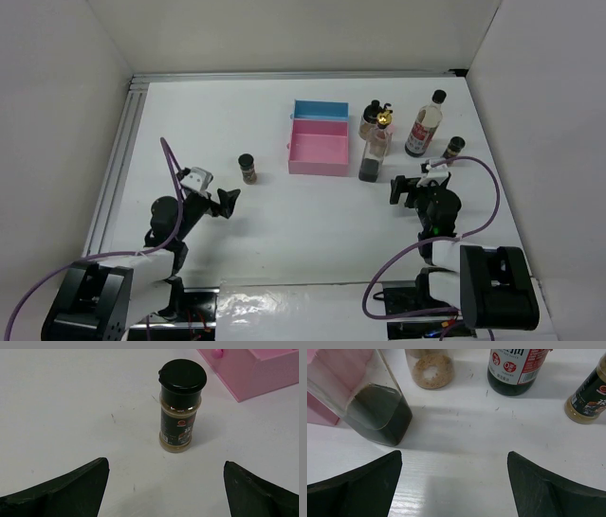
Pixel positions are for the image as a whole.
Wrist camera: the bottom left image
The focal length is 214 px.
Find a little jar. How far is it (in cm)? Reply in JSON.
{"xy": [181, 410], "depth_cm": 19.3}
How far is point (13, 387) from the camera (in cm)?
29.6
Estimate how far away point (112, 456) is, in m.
0.247
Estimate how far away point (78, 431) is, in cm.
26.3
